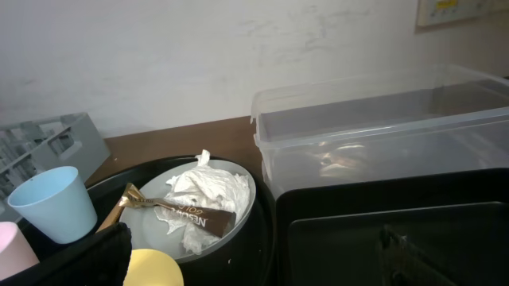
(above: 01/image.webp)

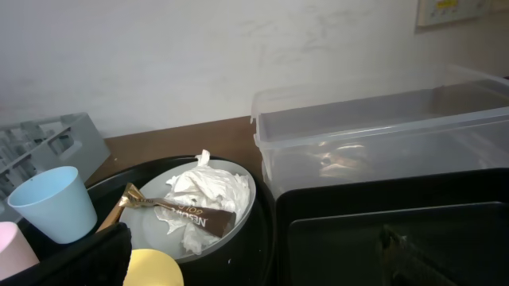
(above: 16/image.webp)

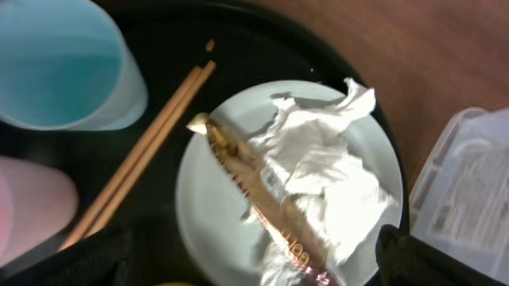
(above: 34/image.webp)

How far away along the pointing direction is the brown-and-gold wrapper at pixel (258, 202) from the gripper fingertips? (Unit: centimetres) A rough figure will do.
8 cm
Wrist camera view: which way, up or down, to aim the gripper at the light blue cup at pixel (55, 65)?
up
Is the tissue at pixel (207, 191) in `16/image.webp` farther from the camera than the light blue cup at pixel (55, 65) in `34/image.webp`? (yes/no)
yes
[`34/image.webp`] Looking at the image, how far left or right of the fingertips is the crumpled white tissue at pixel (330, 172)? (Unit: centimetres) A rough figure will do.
right by 6 cm
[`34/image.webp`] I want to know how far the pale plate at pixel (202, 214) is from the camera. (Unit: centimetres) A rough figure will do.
22 cm
